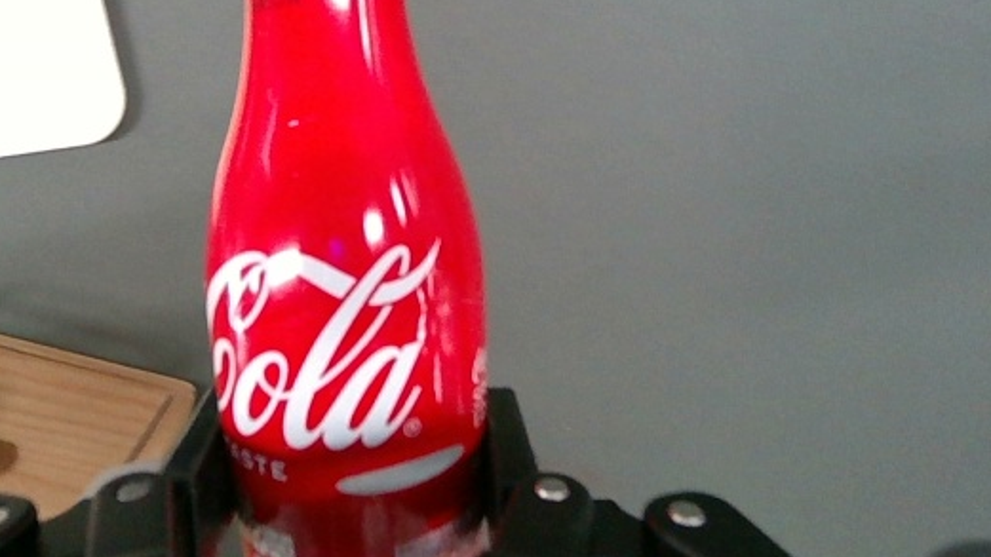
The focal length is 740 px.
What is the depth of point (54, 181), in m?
0.515
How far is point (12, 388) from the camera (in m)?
0.499
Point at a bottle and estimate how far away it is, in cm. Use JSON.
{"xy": [345, 229], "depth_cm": 11.1}
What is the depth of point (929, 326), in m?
0.532
